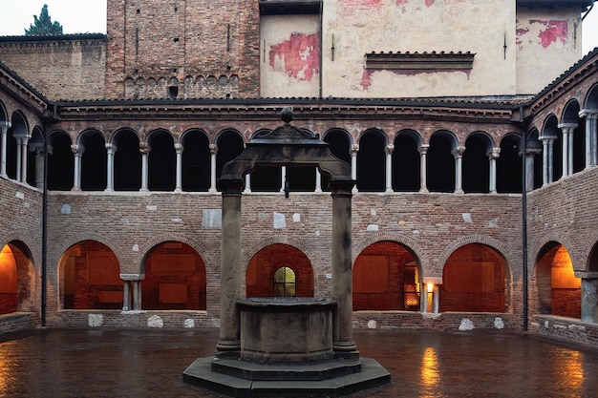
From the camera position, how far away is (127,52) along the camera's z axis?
27.8m

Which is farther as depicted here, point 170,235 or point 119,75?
point 119,75

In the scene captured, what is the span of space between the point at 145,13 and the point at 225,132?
908 cm

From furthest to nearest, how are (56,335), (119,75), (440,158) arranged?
(119,75) > (440,158) > (56,335)

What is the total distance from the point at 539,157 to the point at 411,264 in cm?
694

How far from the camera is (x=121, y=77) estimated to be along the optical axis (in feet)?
90.3

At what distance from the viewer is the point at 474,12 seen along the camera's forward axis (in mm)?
27078

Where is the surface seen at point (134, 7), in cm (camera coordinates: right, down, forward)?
(-719, -838, 2775)

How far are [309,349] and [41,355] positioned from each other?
722 centimetres

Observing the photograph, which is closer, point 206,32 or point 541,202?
point 541,202

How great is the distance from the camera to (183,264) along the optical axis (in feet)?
85.9

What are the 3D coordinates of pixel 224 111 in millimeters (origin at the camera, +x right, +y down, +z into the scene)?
(-2574, -3017, 21828)

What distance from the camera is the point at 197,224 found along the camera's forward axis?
21781mm

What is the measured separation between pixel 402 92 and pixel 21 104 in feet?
48.4

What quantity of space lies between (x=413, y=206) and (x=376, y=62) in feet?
26.0

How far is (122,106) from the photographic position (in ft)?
71.6

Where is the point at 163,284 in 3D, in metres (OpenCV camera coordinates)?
(-5.57, 3.54, 26.20)

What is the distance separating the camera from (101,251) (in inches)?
1015

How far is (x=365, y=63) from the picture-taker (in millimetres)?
26969

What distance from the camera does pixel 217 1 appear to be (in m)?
27.7

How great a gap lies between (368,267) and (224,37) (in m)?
11.6

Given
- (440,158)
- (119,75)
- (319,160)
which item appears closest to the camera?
(319,160)

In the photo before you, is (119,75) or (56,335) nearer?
(56,335)
